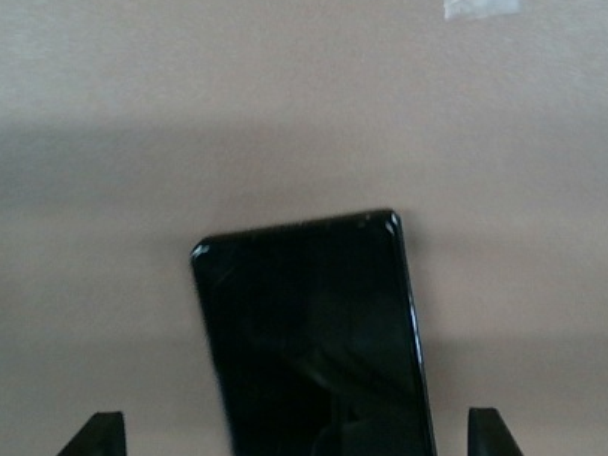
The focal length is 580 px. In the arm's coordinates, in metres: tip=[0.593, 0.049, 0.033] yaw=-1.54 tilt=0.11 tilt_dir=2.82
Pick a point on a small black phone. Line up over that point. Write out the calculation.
Small black phone: at (306, 301)
Going straight down, the gripper lands at: (309, 369)
Offset right in the image ~ 0.000 m
Offset up in the image ~ 0.024 m
Image right, in the arm's axes = (cos(yaw), sin(yaw)) = (cos(-1.54), sin(-1.54)) = (0.031, -1.000)
Image up, in the arm's axes = (-sin(yaw), cos(yaw)) = (1.000, 0.031)
Move = offset right * image right + offset up * image up = 0.000 * (0.031, -1.000) + 0.024 * (1.000, 0.031) = (0.024, 0.001) m
Target = tip + move = (0.593, 0.049) + (0.024, 0.001) = (0.617, 0.050) m
Length of the move = sqrt(0.024**2 + 0.001**2) = 0.024 m
Already lined up (within 0.02 m)? 0.024 >= 0.02, so no
